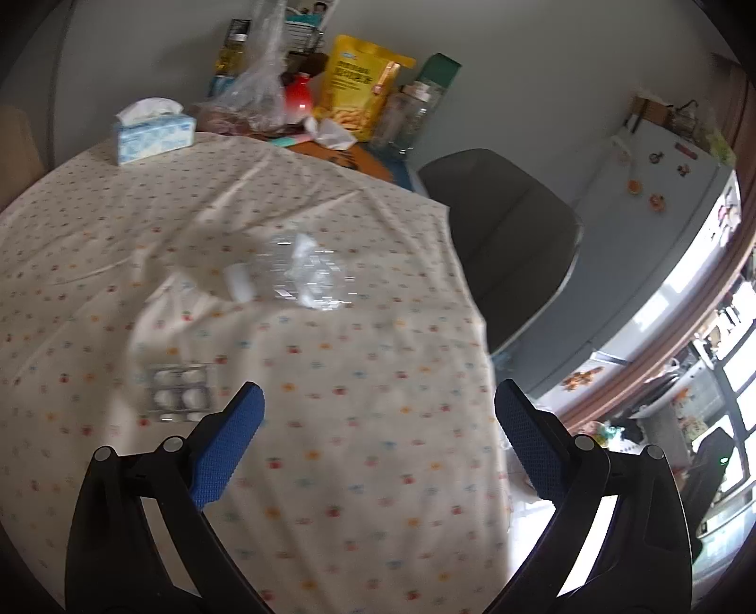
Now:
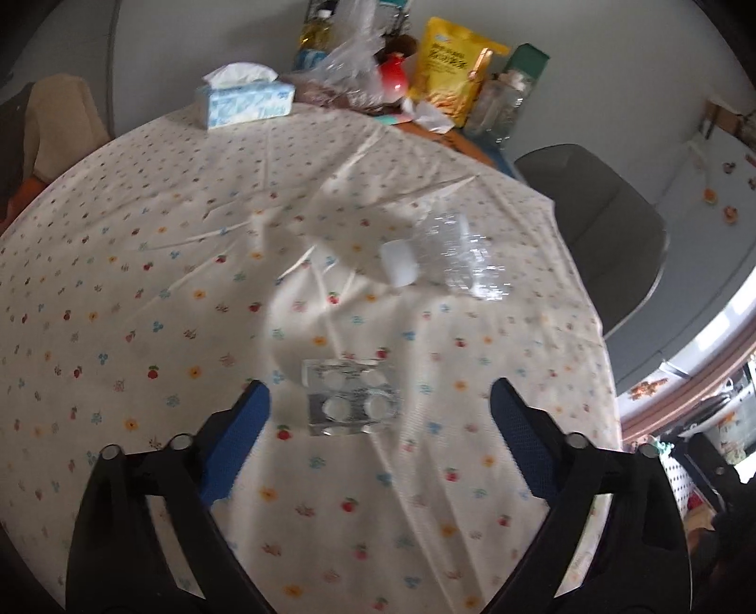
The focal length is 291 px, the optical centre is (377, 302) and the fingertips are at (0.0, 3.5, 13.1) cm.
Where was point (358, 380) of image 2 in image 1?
[181, 378]
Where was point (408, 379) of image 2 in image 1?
[240, 381]
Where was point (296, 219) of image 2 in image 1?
[168, 251]
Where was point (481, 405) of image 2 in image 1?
[308, 404]
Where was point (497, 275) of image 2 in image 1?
[343, 286]
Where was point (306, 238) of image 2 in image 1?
[171, 267]
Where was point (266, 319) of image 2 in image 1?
[135, 335]
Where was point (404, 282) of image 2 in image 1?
[244, 299]
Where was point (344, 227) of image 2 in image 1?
[206, 254]
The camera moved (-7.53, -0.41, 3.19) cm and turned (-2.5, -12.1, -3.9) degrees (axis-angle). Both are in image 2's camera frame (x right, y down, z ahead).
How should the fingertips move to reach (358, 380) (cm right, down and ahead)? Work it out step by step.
Match in image 1: (181, 378)
Lens distortion: too large to triangulate
Depth by eye: about 12.6 cm
Right of the camera = (x - centre x) * depth / focal length = (358 - 377) * 12.6 / 291 = -0.8 cm
Down from the camera = (y - centre y) * depth / focal length = (380 - 302) * 12.6 / 291 = 3.4 cm
Offset = (right, down, depth) - fingertips = (-0.8, 3.4, 12.6) - (0.0, 3.5, 13.1) = (-0.8, -0.1, -0.5) cm
Between the fingers? yes
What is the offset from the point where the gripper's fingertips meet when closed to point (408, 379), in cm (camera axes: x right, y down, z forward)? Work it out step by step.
Match in image 1: (240, 381)
Lens distortion: too large to triangulate
Depth by eye: about 16.2 cm
Right of the camera = (x - centre x) * depth / focal length = (408 - 377) * 16.2 / 291 = 1.7 cm
Down from the camera = (y - centre y) * depth / focal length = (379 - 302) * 16.2 / 291 = 4.3 cm
Offset = (right, down, depth) - fingertips = (1.7, 4.3, 16.2) - (0.0, 3.5, 13.1) = (1.7, 0.8, 3.1) cm
Between the fingers? no
